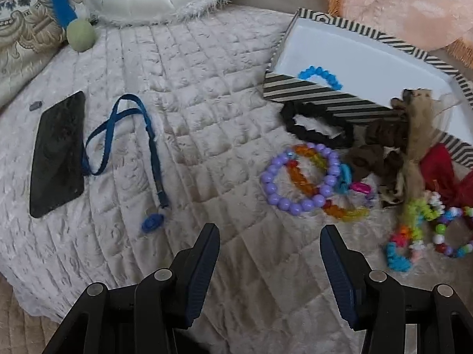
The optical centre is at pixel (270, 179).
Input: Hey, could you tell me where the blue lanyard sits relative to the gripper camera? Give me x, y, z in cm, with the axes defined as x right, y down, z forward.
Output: [-13.4, -3.9, 16.6]
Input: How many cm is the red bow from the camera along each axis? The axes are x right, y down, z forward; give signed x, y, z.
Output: [16.1, -0.6, 18.9]
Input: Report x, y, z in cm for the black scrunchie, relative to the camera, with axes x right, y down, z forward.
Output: [7.2, -3.1, 22.1]
